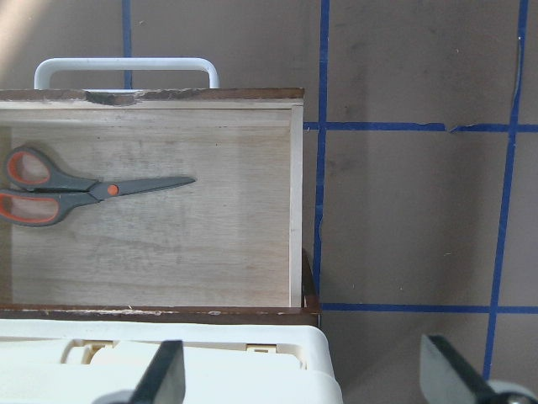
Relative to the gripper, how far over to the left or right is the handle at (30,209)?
Should be 0.25m to the left.

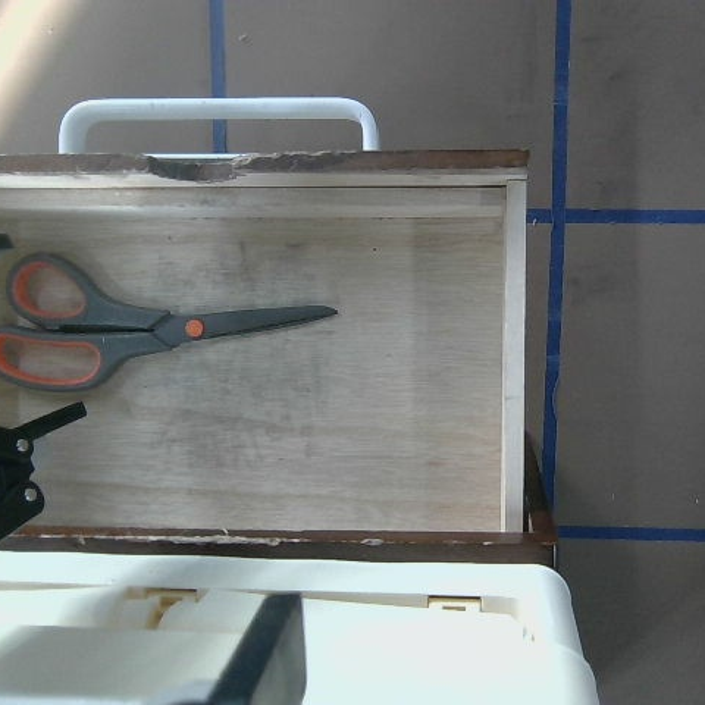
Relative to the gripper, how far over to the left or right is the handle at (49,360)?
Should be 0.24m to the left.

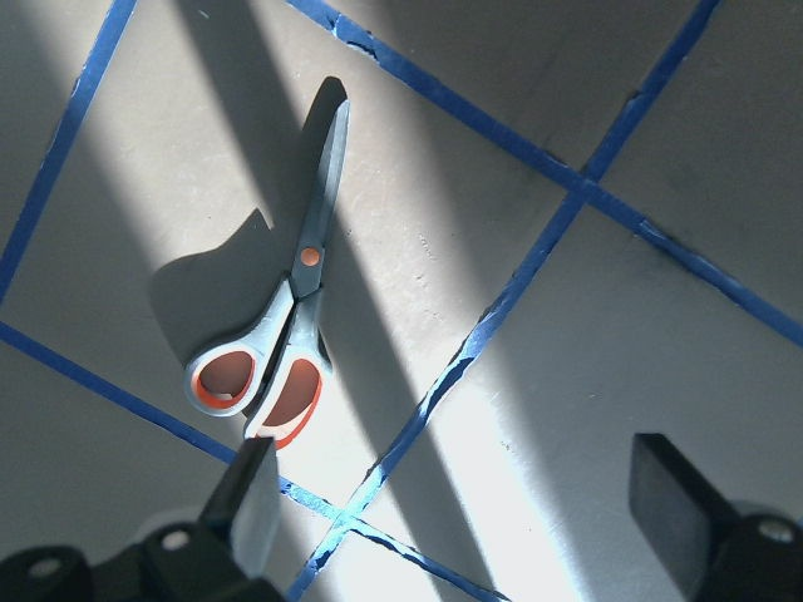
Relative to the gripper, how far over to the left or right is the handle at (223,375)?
Should be 0.12m to the left.

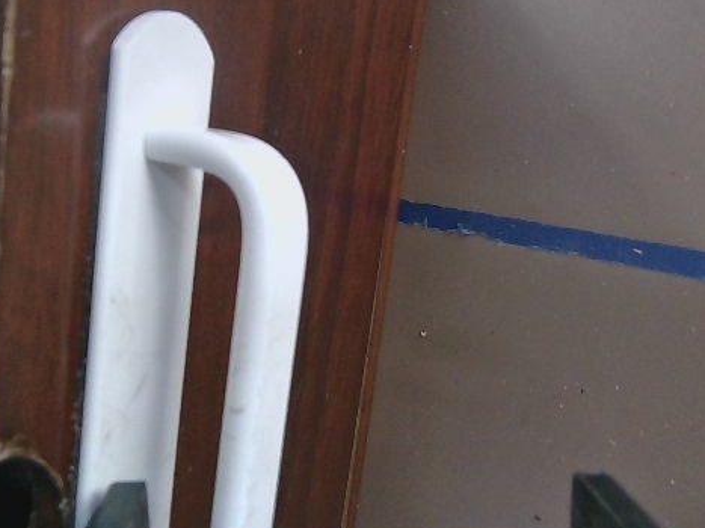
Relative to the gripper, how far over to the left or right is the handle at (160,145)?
Should be 0.04m to the left.

